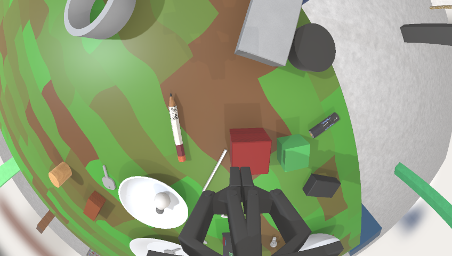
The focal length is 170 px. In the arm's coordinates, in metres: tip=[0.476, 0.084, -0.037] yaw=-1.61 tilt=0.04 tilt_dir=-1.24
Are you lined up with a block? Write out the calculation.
Block: pixel (250, 149)
Going straight down, the gripper lands at: (234, 146)
Gap right in the picture: about 0.018 m
Gap up in the picture: about -0.004 m
Picture right, in the arm's axes = (cos(yaw), sin(yaw)) = (cos(-1.61), sin(-1.61)) = (-0.039, -0.999)
Picture up, in the arm's axes = (-sin(yaw), cos(yaw)) = (0.999, -0.039)
Move = gap right * picture right + gap up * picture up = 0.018 * (-0.039, -0.999) + (-0.004) * (0.999, -0.039) = (-0.005, -0.018) m
New position = tip + move = (0.476, 0.084) + (-0.005, -0.018) = (0.471, 0.066) m
Length of the move = sqrt((-0.005)^2 + (-0.018)^2) = 0.019 m
Lined up (within 0.02 m)? 0.019 < 0.02, so yes
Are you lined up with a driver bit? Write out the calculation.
Driver bit: pixel (215, 169)
Going straight down, the gripper lands at: (234, 146)
Gap right in the picture: about -0.023 m
Gap up in the picture: about -0.057 m
Picture right, in the arm's axes = (cos(yaw), sin(yaw)) = (cos(-1.61), sin(-1.61)) = (-0.039, -0.999)
Picture up, in the arm's axes = (-sin(yaw), cos(yaw)) = (0.999, -0.039)
Move = gap right * picture right + gap up * picture up = -0.023 * (-0.039, -0.999) + (-0.057) * (0.999, -0.039) = (-0.056, 0.025) m
New position = tip + move = (0.476, 0.084) + (-0.056, 0.025) = (0.420, 0.109) m
Length of the move = sqrt((-0.056)^2 + 0.025^2) = 0.061 m
Lined up (within 0.02 m)? 0.061 >= 0.02, so no
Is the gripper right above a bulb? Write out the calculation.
Bulb: pixel (161, 202)
Going straight down, the gripper lands at: (234, 146)
Gap right in the picture: about -0.105 m
Gap up in the picture: about -0.102 m
Picture right, in the arm's axes = (cos(yaw), sin(yaw)) = (cos(-1.61), sin(-1.61)) = (-0.039, -0.999)
Picture up, in the arm's axes = (-sin(yaw), cos(yaw)) = (0.999, -0.039)
Move = gap right * picture right + gap up * picture up = -0.105 * (-0.039, -0.999) + (-0.102) * (0.999, -0.039) = (-0.098, 0.109) m
New position = tip + move = (0.476, 0.084) + (-0.098, 0.109) = (0.378, 0.193) m
Length of the move = sqrt((-0.098)^2 + 0.109^2) = 0.147 m
Lined up (within 0.02 m)? 0.147 >= 0.02, so no
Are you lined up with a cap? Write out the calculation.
Cap: pixel (312, 48)
Going straight down, the gripper lands at: (234, 146)
Gap right in the picture: about 0.090 m
Gap up in the picture: about 0.110 m
Picture right, in the arm's axes = (cos(yaw), sin(yaw)) = (cos(-1.61), sin(-1.61)) = (-0.039, -0.999)
Picture up, in the arm's axes = (-sin(yaw), cos(yaw)) = (0.999, -0.039)
Move = gap right * picture right + gap up * picture up = 0.090 * (-0.039, -0.999) + 0.110 * (0.999, -0.039) = (0.106, -0.094) m
New position = tip + move = (0.476, 0.084) + (0.106, -0.094) = (0.582, -0.010) m
Length of the move = sqrt(0.106^2 + (-0.094)^2) = 0.142 m
Lined up (within 0.02 m)? 0.142 >= 0.02, so no
